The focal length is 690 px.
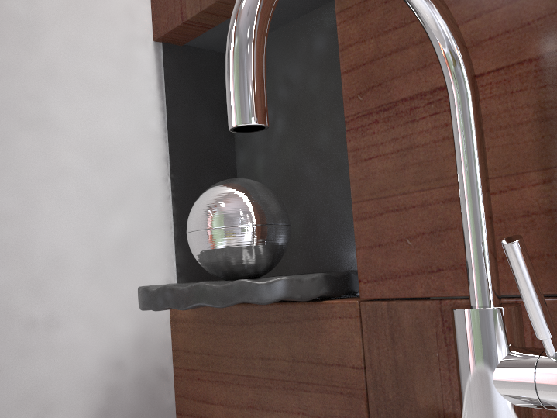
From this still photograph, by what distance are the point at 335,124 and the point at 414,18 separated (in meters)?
0.24

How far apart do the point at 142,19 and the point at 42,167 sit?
0.23 meters

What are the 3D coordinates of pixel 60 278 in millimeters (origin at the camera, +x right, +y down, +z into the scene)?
(-232, 74, 734)

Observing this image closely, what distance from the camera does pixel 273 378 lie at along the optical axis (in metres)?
0.66

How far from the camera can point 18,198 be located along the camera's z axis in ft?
2.35

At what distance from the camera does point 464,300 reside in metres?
0.49

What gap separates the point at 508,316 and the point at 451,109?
0.13 meters

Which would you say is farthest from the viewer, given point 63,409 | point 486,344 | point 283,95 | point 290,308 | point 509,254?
point 283,95

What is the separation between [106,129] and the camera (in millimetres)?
788

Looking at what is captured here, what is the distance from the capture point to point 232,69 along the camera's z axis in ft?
1.04

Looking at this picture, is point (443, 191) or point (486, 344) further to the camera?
point (443, 191)

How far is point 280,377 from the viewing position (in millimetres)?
650

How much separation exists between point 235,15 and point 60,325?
1.65 feet

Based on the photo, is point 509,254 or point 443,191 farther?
point 443,191

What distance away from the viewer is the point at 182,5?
786 mm

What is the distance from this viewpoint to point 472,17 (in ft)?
1.58

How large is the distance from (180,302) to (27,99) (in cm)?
30

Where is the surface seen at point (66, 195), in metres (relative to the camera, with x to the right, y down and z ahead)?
(-0.23, -0.01, 0.75)

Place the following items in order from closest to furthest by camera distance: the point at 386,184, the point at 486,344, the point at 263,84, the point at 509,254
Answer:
the point at 263,84 < the point at 509,254 < the point at 486,344 < the point at 386,184

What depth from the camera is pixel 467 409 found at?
16.0 inches

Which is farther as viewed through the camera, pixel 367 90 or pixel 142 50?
pixel 142 50

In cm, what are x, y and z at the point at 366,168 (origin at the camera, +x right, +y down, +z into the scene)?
(7, -3, 56)

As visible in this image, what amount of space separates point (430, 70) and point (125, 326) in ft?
1.49
